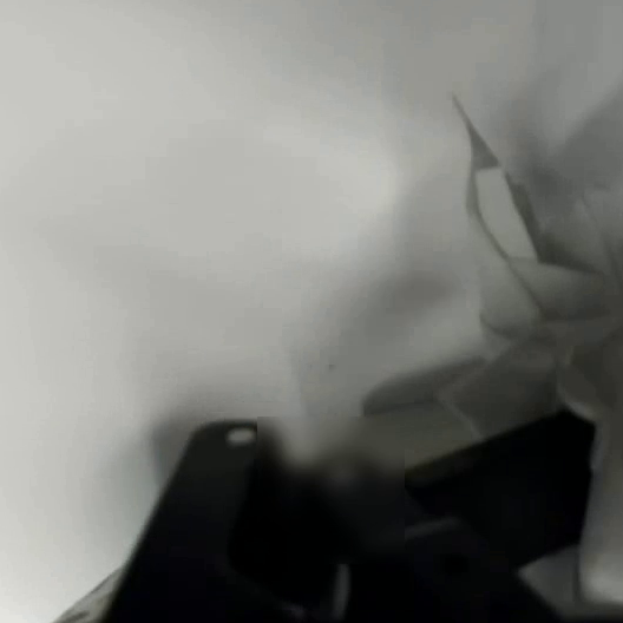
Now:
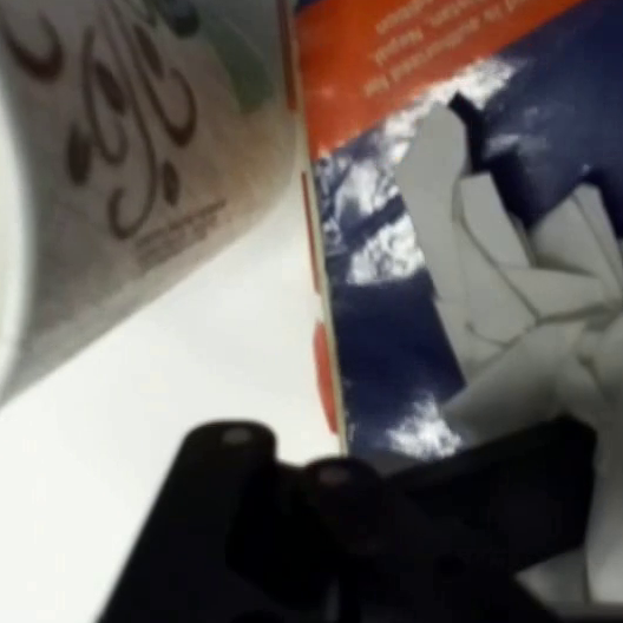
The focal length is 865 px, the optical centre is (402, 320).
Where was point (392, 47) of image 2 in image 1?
out of view
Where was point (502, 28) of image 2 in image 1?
out of view
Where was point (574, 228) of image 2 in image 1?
moved
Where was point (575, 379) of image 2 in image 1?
moved
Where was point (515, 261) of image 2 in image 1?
moved
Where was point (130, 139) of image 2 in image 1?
out of view
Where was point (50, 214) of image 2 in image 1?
out of view
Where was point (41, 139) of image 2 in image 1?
out of view
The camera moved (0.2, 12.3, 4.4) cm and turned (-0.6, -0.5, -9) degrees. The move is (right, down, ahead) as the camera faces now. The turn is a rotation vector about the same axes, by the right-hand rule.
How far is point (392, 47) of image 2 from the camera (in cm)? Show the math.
In image 1: out of view, so can't triangulate
Depth by eye ≈ 15.0 cm
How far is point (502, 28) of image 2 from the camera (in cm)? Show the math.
In image 1: out of view, so can't triangulate
Depth by eye ≈ 14.5 cm
